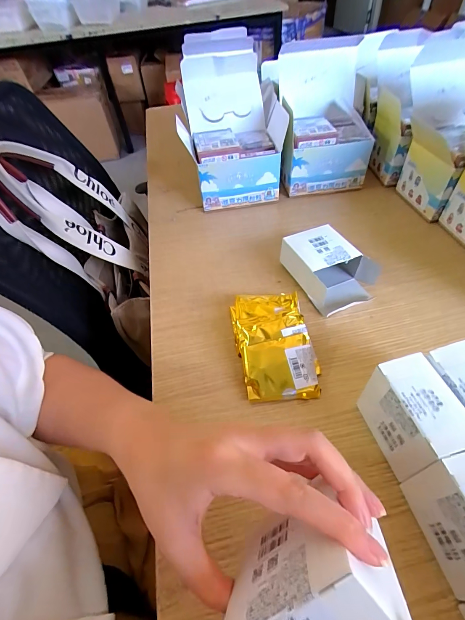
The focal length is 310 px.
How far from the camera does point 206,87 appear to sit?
64.1cm

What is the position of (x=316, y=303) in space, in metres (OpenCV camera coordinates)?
(0.109, -0.008, 0.402)

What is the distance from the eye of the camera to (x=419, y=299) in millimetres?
399

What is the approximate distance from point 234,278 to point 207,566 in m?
0.33

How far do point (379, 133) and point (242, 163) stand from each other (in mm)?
280

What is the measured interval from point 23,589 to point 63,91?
2.83 meters

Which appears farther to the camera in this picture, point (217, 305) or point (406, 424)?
point (217, 305)

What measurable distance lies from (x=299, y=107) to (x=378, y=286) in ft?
1.43

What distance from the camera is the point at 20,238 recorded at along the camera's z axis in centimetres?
45.2

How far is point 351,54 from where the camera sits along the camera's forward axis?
20.22 inches

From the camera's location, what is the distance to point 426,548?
0.781ft

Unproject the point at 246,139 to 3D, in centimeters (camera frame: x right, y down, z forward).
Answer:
(2.5, -29.8, 54.3)

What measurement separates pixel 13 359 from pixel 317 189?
20.80 inches

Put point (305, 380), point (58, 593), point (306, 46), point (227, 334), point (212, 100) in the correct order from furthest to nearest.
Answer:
1. point (212, 100)
2. point (306, 46)
3. point (227, 334)
4. point (305, 380)
5. point (58, 593)

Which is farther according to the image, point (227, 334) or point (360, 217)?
point (360, 217)

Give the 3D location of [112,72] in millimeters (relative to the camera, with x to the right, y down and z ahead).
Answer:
(-845, -1667, 2176)

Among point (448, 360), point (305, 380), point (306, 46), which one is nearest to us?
point (448, 360)

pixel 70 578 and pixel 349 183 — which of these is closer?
pixel 70 578

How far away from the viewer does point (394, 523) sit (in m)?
0.25

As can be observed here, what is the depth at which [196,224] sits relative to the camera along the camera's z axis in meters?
0.54

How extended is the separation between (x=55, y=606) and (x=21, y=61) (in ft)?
8.87

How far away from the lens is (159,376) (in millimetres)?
349

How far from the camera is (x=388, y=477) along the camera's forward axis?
27.1 centimetres
